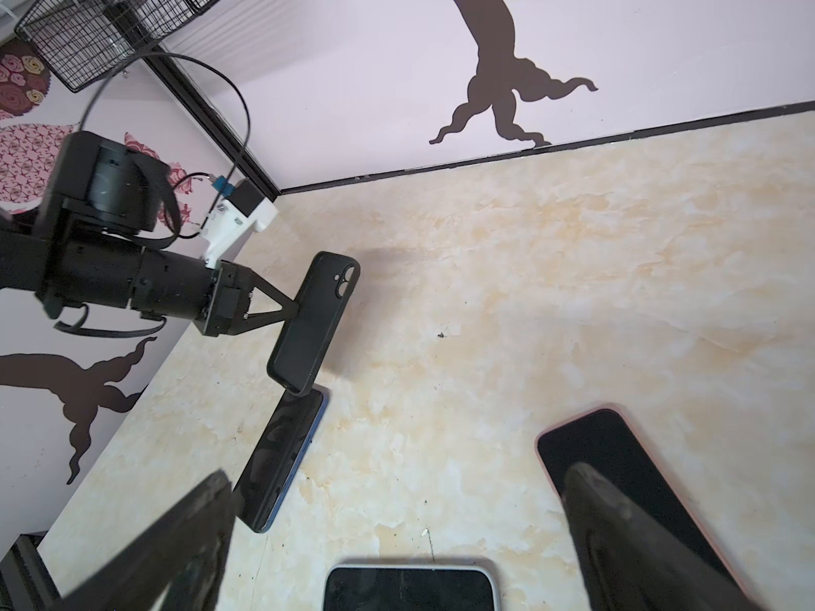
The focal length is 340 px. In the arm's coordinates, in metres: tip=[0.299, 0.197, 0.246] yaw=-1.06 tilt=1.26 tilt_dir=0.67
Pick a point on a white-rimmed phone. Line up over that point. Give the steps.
White-rimmed phone: pixel (362, 586)
Going straight down, the gripper lands at: (534, 575)
Offset right in the picture ≈ -0.138 m
Offset up in the picture ≈ -0.001 m
Picture right, in the arm's axes = (cos(yaw), sin(yaw)) = (cos(-1.06), sin(-1.06)) = (0.489, -0.872)
Picture up, in the arm's axes = (-sin(yaw), cos(yaw)) = (0.872, 0.489)
Move = offset right * picture right + offset up * picture up = -0.138 * (0.489, -0.872) + (-0.001) * (0.872, 0.489) = (-0.068, 0.120) m
Goal = tip + move = (0.299, 0.197) + (-0.068, 0.120) = (0.231, 0.317) m
Length of the move = sqrt((-0.068)^2 + 0.120^2) = 0.138 m
Lined up to begin with (within 0.02 m)? 0.138 >= 0.02, so no
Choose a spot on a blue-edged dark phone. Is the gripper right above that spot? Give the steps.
Blue-edged dark phone: pixel (288, 434)
Going straight down, the gripper lands at: (534, 575)
Offset right in the picture ≈ -0.246 m
Offset up in the picture ≈ 0.136 m
Picture right, in the arm's axes = (cos(yaw), sin(yaw)) = (cos(-1.06), sin(-1.06)) = (0.489, -0.872)
Picture up, in the arm's axes = (-sin(yaw), cos(yaw)) = (0.872, 0.489)
Move = offset right * picture right + offset up * picture up = -0.246 * (0.489, -0.872) + 0.136 * (0.872, 0.489) = (-0.002, 0.281) m
Goal = tip + move = (0.299, 0.197) + (-0.002, 0.281) = (0.297, 0.478) m
Length of the move = sqrt((-0.002)^2 + 0.281^2) = 0.281 m
Lined up (within 0.02 m)? 0.281 >= 0.02, so no
